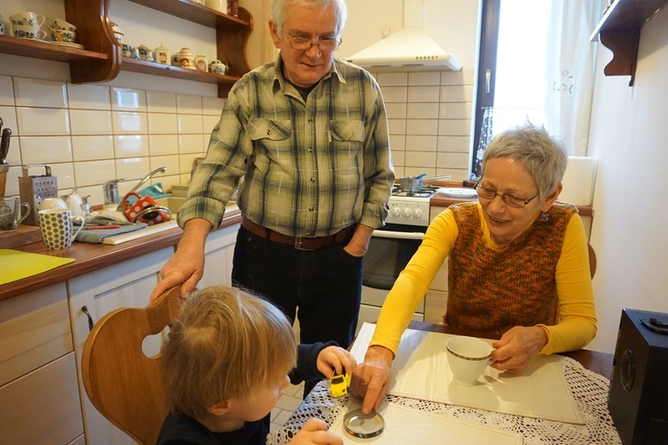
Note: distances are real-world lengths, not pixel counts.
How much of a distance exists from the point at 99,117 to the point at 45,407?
3.96 feet

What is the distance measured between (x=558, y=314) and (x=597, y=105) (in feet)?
5.89

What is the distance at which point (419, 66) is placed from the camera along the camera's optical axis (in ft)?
8.96

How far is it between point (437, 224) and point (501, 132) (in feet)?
0.92

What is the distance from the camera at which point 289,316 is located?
1489 millimetres

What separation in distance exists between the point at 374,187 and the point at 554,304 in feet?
2.08

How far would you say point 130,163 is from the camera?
7.27 feet

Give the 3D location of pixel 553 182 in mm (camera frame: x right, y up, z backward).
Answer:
(516, 95, -1117)

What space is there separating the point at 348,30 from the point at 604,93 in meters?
1.60

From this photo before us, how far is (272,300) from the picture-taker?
4.77ft

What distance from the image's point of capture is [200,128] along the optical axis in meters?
2.66

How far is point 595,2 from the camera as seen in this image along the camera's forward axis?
8.61 feet

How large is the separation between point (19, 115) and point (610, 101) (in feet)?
7.93

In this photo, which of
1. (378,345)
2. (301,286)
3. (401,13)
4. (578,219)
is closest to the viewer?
(378,345)

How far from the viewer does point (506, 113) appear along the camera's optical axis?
2.99 m

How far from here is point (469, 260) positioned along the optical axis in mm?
1236

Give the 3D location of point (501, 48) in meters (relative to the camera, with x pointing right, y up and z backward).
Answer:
(1.04, 1.09, -2.97)

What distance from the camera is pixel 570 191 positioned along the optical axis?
2.44m

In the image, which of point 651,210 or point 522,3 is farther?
point 522,3

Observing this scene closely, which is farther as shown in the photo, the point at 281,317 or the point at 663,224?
the point at 663,224

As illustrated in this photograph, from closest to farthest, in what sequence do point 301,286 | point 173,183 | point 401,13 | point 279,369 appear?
point 279,369, point 301,286, point 173,183, point 401,13

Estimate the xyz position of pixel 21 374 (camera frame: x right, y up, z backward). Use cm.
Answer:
(-84, -41, -128)
